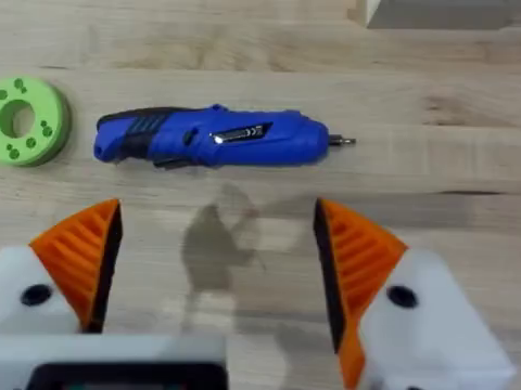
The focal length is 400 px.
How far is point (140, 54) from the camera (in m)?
0.390
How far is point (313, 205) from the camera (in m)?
0.356
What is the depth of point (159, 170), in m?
0.376
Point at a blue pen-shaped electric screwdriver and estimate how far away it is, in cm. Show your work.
Pixel: (176, 137)
Edge pixels: (95, 138), (328, 134)
Size in the image = √((328 − 95)² + (138 − 134)²) = 233 px
Actual size ≈ 19.8 cm
Depth = focal length × actual size / size in the image = 400 × 19.8 / 233 = 34.0 cm
